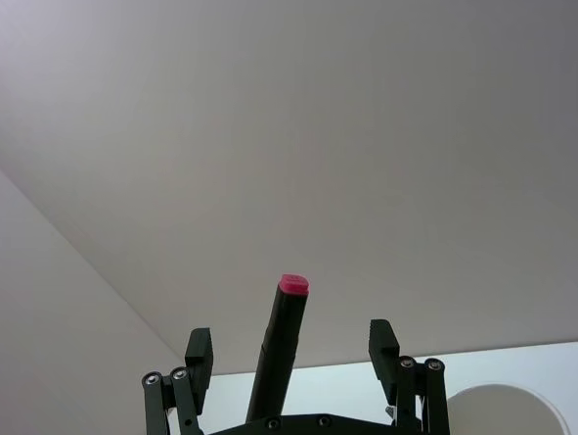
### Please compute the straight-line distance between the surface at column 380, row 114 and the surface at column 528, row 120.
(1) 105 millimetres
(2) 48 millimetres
(1)

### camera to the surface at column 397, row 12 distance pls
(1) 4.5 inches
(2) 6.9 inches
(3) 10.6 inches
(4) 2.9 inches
(3)

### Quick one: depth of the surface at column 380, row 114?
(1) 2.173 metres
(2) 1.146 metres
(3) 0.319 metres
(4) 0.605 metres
(3)

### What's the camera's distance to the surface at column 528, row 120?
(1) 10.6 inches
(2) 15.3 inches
(1)

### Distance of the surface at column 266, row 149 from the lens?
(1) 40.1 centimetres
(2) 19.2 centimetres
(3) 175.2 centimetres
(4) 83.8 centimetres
(1)

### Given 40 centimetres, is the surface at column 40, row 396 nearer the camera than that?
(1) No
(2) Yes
(1)

